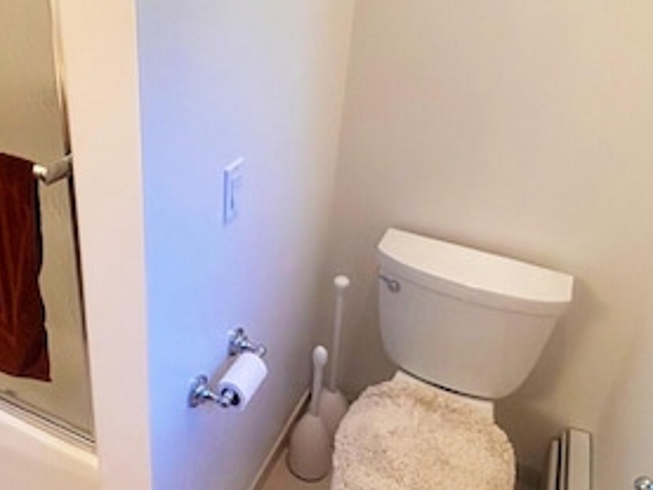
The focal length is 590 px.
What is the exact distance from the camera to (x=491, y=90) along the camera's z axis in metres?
1.46

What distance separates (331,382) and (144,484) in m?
0.92

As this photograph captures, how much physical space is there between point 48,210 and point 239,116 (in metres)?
0.43

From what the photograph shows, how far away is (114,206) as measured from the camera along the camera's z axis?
0.83 meters

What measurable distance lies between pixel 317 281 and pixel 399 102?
0.60m

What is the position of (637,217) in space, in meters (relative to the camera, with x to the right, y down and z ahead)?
(0.72, -0.08, 1.50)

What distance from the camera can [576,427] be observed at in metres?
1.85

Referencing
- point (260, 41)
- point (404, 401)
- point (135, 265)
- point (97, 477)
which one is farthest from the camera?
point (404, 401)

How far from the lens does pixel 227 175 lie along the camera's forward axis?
1.05m

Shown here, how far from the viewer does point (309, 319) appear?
188 cm

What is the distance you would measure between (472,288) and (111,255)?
93 cm

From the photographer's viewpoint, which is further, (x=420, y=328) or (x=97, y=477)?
(x=420, y=328)

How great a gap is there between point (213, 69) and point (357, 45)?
2.27ft

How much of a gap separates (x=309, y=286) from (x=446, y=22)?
2.70 ft

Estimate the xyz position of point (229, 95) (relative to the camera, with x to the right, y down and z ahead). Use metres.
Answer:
(-0.17, -0.26, 0.98)

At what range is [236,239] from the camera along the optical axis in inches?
46.3

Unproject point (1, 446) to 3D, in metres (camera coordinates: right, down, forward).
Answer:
(-0.78, 0.47, 1.37)

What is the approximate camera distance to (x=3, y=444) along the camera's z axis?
1357 millimetres

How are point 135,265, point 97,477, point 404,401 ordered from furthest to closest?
point 404,401 > point 97,477 > point 135,265

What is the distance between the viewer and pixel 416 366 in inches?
65.7

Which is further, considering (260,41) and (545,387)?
(545,387)

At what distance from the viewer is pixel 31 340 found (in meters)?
1.15

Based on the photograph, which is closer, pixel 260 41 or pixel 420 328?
pixel 260 41
